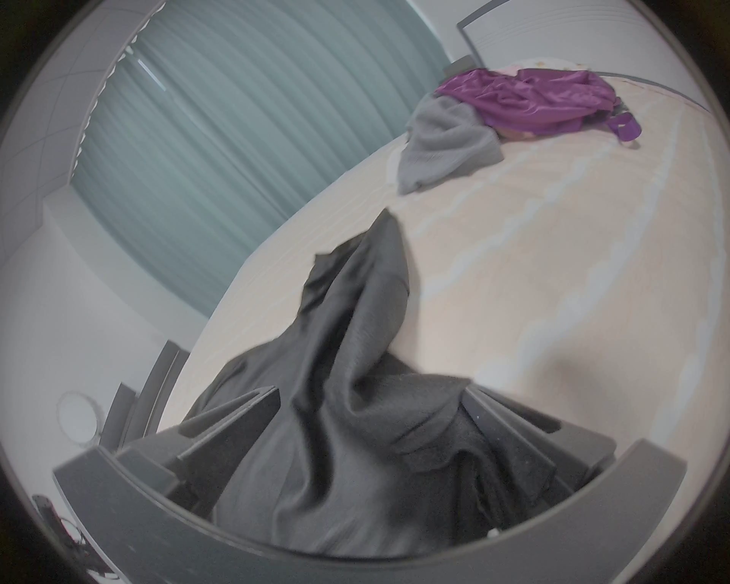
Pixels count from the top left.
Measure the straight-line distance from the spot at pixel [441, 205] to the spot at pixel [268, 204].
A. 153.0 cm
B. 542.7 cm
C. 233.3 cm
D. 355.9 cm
A. 153.0 cm
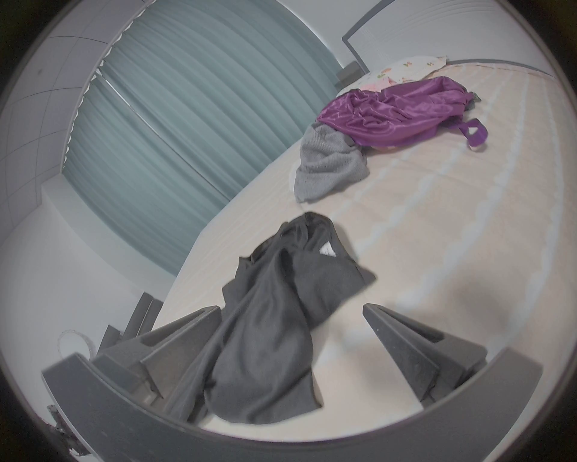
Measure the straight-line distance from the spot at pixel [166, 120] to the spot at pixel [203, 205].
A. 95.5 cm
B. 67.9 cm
A. 95.5 cm
